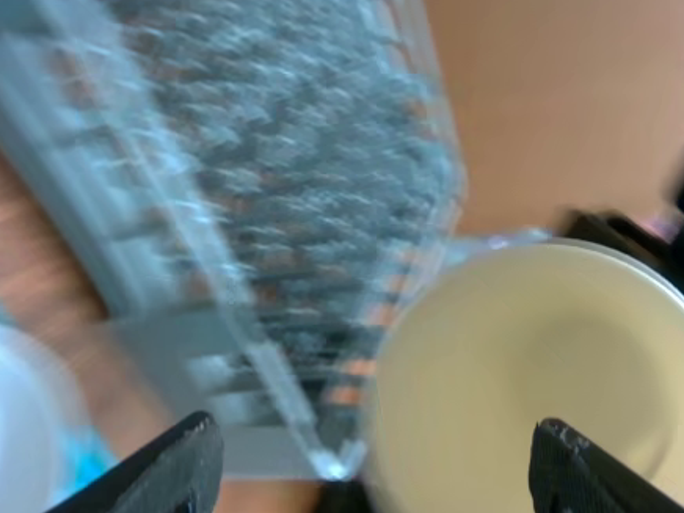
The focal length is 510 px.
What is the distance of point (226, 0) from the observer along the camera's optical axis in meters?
0.437

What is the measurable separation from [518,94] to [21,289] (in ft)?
2.267

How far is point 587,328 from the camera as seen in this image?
0.460 feet

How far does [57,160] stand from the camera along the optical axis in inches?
10.57

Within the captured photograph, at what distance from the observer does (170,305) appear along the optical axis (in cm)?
30.2

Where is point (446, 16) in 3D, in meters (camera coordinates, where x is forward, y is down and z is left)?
(0.735, -0.351, -0.153)

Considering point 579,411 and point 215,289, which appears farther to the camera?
point 215,289

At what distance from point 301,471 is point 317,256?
0.703 ft

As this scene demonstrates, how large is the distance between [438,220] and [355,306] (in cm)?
18.6

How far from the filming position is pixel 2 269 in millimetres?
275

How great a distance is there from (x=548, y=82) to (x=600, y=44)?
0.269 ft

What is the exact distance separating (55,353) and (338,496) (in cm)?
30.0

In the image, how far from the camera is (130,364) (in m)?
0.335

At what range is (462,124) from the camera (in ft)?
2.630

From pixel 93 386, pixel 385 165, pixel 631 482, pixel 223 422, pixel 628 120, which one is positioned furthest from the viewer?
pixel 628 120

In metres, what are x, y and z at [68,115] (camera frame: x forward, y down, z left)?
(0.254, -0.068, 0.131)

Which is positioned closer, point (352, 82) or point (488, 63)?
point (352, 82)

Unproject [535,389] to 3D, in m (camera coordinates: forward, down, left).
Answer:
(0.141, 0.038, -0.055)

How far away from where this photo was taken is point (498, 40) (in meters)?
0.725

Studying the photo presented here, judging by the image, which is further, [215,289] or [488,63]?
[488,63]

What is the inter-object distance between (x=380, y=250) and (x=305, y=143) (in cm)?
16.1

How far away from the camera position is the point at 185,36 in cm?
39.4

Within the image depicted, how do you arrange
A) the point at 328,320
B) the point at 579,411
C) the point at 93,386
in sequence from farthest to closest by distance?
the point at 328,320 → the point at 93,386 → the point at 579,411
